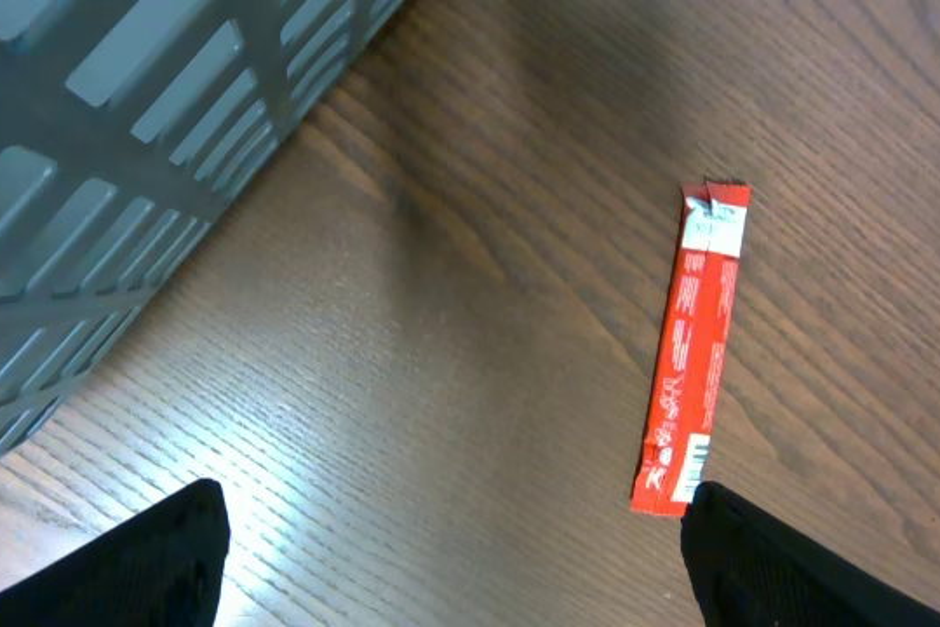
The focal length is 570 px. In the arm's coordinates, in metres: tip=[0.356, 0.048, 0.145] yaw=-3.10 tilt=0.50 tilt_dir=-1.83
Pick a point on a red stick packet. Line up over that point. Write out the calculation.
Red stick packet: at (716, 201)
Where the gripper would land: (391, 396)
Offset right in the picture ≈ 0.149 m
Offset up in the picture ≈ 0.091 m
Picture right, in the arm's axes = (cos(yaw), sin(yaw)) = (cos(-3.10), sin(-3.10)) = (-0.999, -0.042)
Picture up, in the arm's axes = (-sin(yaw), cos(yaw)) = (0.042, -0.999)
Move = offset right × picture right + offset up × picture up = 0.149 × (-0.999, -0.042) + 0.091 × (0.042, -0.999) = (-0.145, -0.097) m
Goal = tip + move = (0.356, 0.048) + (-0.145, -0.097) = (0.211, -0.049) m
Length of the move = √((-0.145)² + (-0.097)²) = 0.174 m
Already lined up (within 0.02 m)? 0.174 ≥ 0.02, so no
